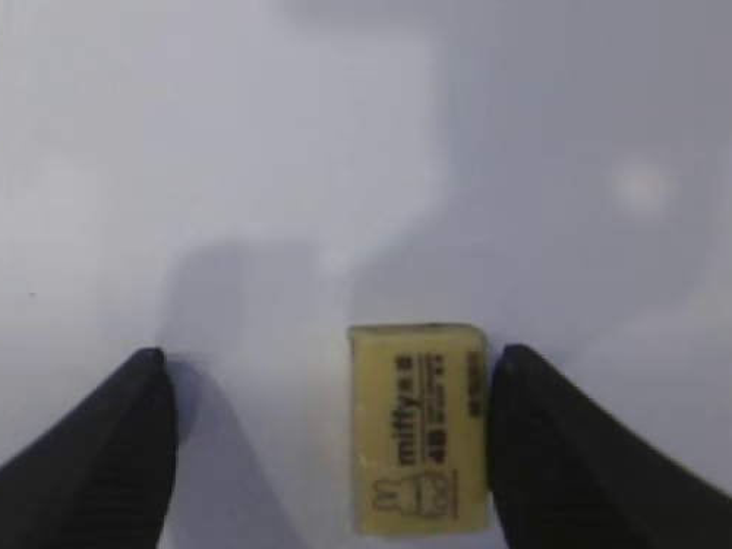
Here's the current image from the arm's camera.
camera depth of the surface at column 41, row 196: 4.7 inches
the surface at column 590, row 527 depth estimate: 3.2 inches
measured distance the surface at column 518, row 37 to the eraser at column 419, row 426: 2.7 inches
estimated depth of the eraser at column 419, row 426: 4.6 inches
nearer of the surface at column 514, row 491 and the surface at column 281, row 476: the surface at column 514, row 491
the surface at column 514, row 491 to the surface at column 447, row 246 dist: 1.6 inches
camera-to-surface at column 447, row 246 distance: 5.0 inches
